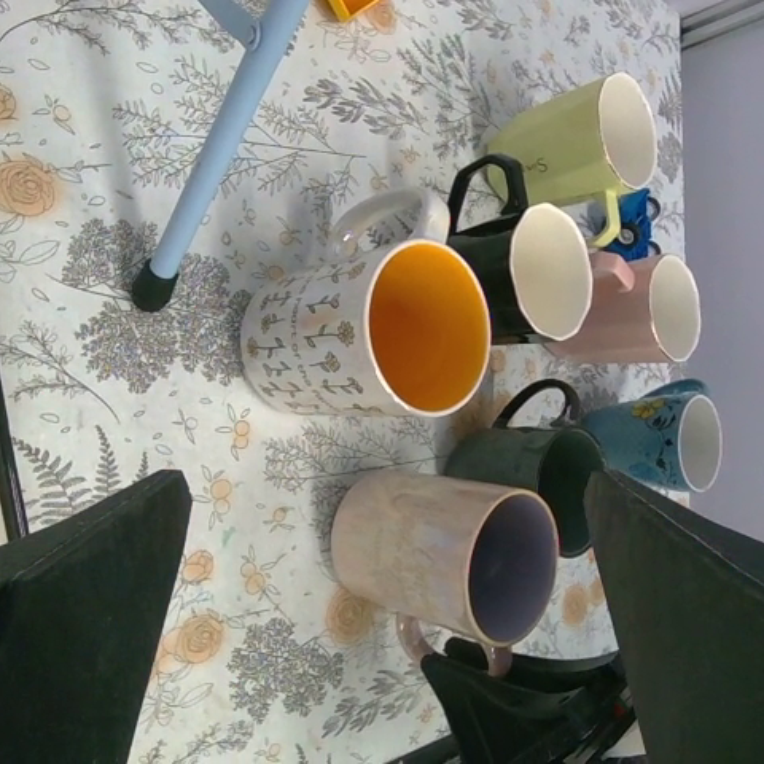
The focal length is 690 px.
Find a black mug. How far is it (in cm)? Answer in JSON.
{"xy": [526, 253], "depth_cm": 40.5}
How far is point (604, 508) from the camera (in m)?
0.14
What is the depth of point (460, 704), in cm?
39.8
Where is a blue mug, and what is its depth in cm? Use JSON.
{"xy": [658, 433], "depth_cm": 55.1}
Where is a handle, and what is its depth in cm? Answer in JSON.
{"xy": [376, 207], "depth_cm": 39.5}
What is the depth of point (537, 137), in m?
0.50
